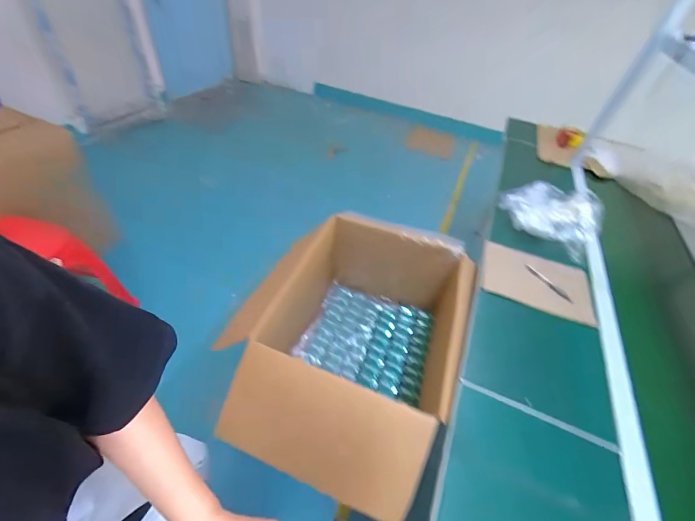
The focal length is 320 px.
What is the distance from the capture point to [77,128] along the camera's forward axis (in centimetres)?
192.0

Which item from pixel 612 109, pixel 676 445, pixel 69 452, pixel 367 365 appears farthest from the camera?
pixel 612 109

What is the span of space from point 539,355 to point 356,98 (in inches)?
80.85

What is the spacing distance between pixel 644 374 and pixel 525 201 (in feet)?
3.034

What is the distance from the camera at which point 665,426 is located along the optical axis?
117.4cm

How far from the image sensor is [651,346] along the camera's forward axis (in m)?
1.270

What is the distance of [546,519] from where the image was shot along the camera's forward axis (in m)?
0.506

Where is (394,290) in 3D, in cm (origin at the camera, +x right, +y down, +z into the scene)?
(16.6, 10.6, 111.9)

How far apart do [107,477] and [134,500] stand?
2.72 inches

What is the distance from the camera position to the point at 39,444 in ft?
0.819

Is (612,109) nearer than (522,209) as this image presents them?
No

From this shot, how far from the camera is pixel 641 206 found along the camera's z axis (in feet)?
3.997

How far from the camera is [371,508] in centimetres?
57.2

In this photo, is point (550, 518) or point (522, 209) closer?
point (550, 518)

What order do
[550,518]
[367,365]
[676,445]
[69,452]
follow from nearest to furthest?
[69,452] → [550,518] → [367,365] → [676,445]

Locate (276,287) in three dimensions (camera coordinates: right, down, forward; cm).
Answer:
(-28.0, 10.5, 126.3)

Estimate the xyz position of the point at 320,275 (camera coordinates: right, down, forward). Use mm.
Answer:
(-98, 53, 1177)

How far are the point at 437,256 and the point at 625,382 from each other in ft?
1.681

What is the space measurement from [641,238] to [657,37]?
0.690 meters

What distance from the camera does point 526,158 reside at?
56.39 inches

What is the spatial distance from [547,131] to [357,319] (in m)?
1.306

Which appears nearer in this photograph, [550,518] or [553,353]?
[550,518]

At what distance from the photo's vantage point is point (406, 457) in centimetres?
56.4
